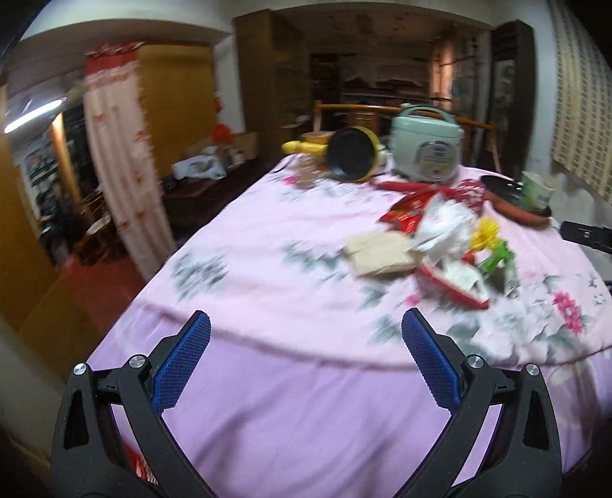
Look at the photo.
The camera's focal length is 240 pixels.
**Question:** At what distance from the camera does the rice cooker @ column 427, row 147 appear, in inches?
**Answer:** That's 19.7 in.

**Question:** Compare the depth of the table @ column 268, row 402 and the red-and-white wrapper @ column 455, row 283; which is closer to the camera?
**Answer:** The closer one is the table.

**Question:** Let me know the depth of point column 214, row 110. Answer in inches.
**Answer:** Looks like 82.7 in.

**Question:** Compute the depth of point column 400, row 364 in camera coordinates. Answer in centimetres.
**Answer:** 19.9 cm from the camera.

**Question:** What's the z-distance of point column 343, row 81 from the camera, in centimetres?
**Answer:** About 419.6 cm.

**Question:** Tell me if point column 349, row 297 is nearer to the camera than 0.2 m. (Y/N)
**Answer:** N

